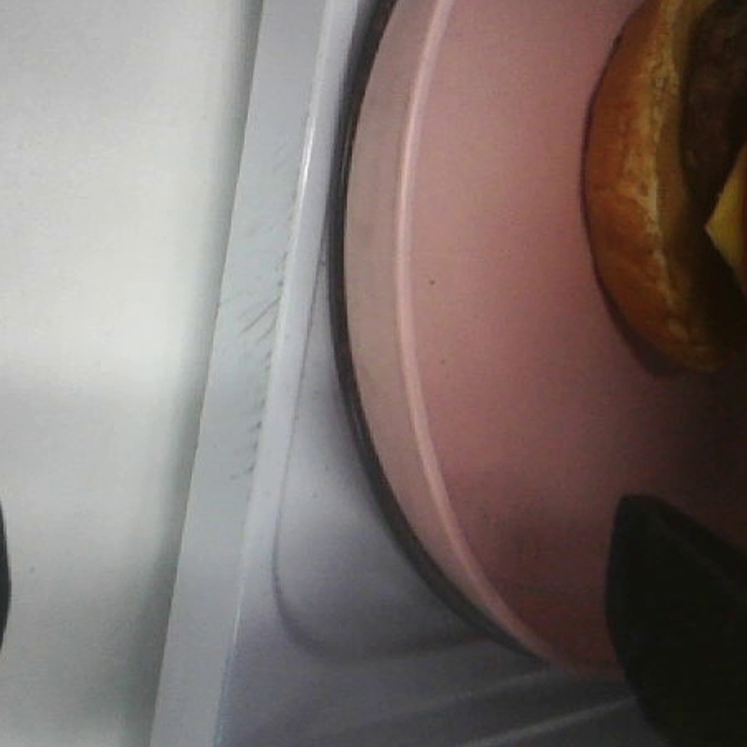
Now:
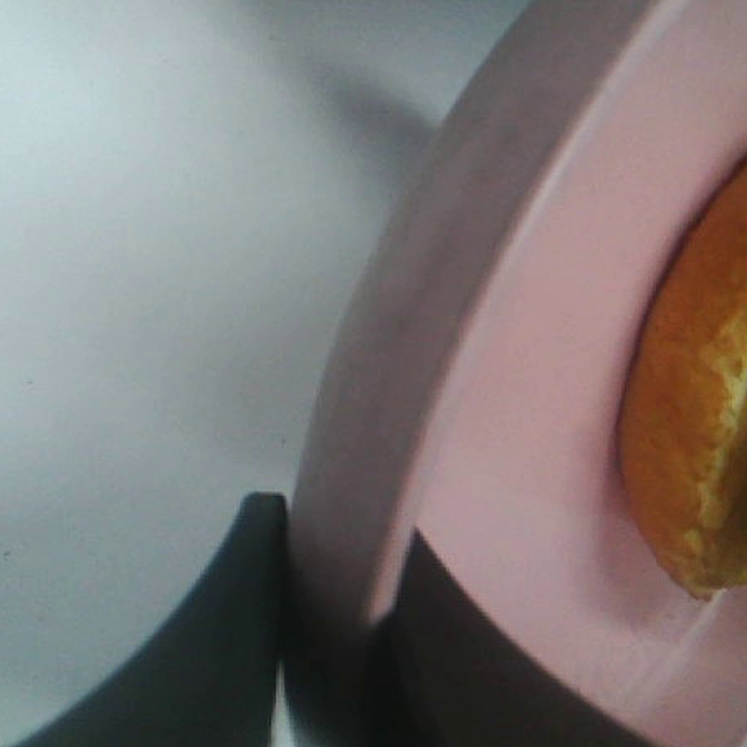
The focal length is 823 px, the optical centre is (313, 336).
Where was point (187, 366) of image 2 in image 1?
out of view
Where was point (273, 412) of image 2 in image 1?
out of view
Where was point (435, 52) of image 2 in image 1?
out of view
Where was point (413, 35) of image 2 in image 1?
out of view
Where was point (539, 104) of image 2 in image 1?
moved
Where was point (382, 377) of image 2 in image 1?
moved
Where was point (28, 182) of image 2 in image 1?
out of view
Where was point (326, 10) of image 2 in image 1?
out of view
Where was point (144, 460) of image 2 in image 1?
out of view
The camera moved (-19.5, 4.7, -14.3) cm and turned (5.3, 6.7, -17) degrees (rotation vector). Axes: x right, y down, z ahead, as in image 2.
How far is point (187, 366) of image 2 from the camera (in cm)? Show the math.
In image 1: out of view, so can't triangulate
Estimated depth: about 23.0 cm
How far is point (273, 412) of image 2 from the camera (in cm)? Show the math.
In image 1: out of view, so can't triangulate
Estimated depth: about 25.3 cm
